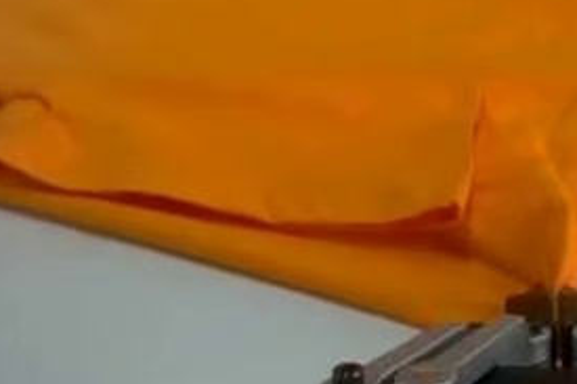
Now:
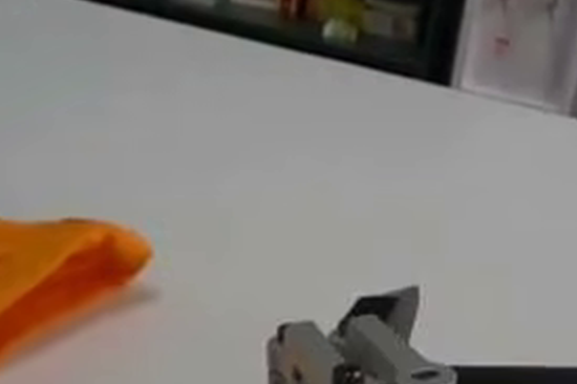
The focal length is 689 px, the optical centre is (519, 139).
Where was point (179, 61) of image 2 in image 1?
out of view
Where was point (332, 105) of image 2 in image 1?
out of view
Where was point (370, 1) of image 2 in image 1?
out of view
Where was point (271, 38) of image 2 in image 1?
out of view
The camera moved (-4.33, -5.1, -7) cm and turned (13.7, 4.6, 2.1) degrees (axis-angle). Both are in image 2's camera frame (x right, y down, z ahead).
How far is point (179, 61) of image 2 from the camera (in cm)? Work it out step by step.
In image 1: out of view, so can't triangulate
Depth ~ 61.2 cm
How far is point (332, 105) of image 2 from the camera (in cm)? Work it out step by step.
In image 1: out of view, so can't triangulate
Depth ~ 59.7 cm
